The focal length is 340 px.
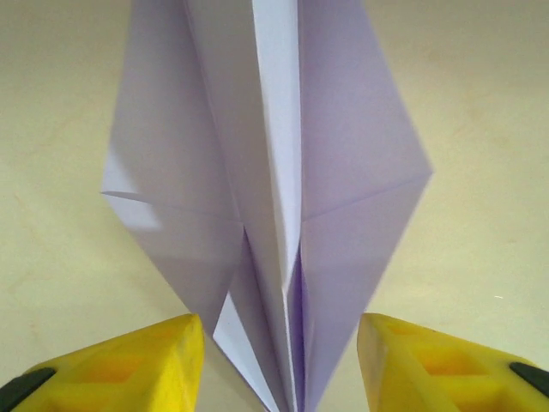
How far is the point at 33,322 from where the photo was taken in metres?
0.143

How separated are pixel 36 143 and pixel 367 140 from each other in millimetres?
128

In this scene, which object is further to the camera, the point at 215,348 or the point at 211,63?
the point at 215,348

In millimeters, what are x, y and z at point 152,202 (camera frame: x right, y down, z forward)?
(-48, -1, 133)

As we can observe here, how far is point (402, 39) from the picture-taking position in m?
0.122

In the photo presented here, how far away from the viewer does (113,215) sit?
0.440 feet

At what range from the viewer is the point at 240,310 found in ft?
0.378

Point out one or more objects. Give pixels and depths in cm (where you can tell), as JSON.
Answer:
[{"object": "pale cream tabletop", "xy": [480, 103], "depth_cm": 12.7}, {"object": "pale purple paper plane", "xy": [266, 172]}]

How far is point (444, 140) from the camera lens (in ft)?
0.424

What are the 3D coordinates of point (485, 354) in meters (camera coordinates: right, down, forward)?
(0.042, 0.030, 0.067)

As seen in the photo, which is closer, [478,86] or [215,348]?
[478,86]

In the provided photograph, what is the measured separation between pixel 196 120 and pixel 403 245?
0.314 feet

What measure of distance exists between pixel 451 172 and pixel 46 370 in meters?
0.139

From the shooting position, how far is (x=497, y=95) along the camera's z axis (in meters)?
0.126

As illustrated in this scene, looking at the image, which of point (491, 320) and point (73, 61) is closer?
point (73, 61)

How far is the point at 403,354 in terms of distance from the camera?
68 mm

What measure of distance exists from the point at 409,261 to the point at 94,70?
143 mm

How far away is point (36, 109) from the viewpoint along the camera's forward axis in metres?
0.126
